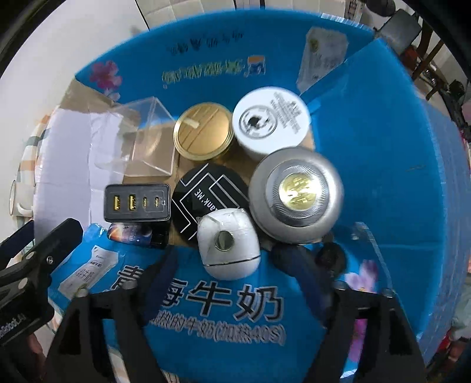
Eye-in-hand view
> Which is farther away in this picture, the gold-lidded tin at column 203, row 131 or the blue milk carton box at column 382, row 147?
gold-lidded tin
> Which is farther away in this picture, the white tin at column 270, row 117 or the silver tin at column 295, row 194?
white tin
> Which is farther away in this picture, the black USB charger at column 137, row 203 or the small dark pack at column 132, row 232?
small dark pack
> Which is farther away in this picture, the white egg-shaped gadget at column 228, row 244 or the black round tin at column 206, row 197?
black round tin
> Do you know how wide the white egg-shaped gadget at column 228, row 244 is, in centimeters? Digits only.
4.4
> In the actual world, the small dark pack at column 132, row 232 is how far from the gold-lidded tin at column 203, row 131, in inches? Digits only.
5.0
